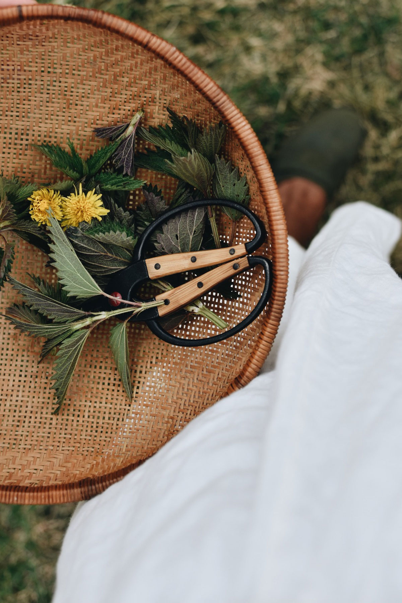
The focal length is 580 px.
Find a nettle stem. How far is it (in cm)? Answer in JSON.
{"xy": [195, 306], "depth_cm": 48.3}
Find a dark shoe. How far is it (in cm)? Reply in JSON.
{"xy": [322, 149], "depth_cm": 75.1}
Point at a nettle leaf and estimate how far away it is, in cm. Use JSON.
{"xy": [70, 265], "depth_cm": 45.2}
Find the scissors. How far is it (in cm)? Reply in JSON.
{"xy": [186, 264], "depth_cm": 45.9}
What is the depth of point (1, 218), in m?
0.464
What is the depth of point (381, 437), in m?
0.337
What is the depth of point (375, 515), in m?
0.322
